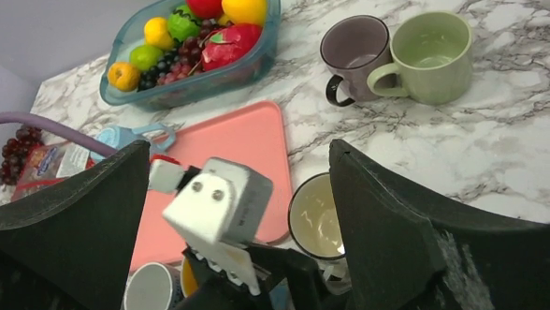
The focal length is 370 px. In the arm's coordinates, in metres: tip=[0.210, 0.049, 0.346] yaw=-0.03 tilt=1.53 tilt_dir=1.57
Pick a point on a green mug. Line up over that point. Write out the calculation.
Green mug: pixel (430, 47)
Spot straight below the gripper: (393, 288)
Error right in the picture ≈ 0.116 m
Error up in the picture ≈ 0.264 m
Picture right, in the arm's axes = (cos(yaw), sin(yaw)) = (cos(-0.03), sin(-0.03)) = (1.000, -0.030)
Picture up, in the arm's axes = (-sin(yaw), cos(yaw)) = (0.030, 1.000)
Move = error right × picture right + error up × picture up = 0.116 × (1.000, -0.030) + 0.264 × (0.030, 1.000) = (0.124, 0.261) m
Target = tip + move = (0.210, 0.049) + (0.124, 0.261) = (0.334, 0.310) m
Length of the move = √(0.124² + 0.261²) = 0.289 m
Lined up already (within 0.02 m)? 0.289 ≥ 0.02, so no
